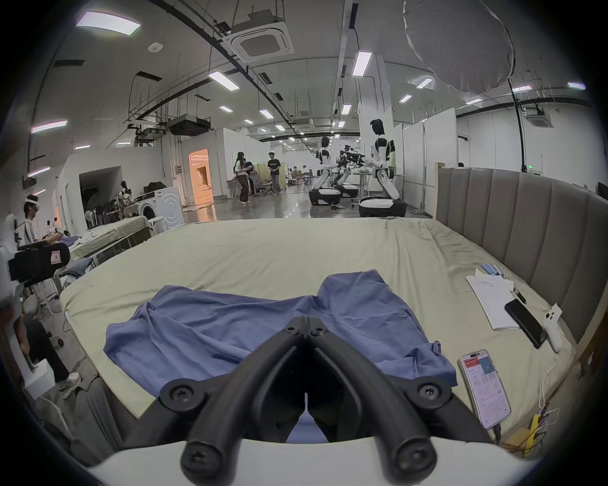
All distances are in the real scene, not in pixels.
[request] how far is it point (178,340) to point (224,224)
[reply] 952 mm.
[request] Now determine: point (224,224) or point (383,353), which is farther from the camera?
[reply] Point (224,224).
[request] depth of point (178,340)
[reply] 259 mm.
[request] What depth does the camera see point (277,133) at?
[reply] 7498 mm.
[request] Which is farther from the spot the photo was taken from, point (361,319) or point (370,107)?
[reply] Point (370,107).
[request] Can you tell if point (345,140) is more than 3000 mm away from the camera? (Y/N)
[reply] Y.
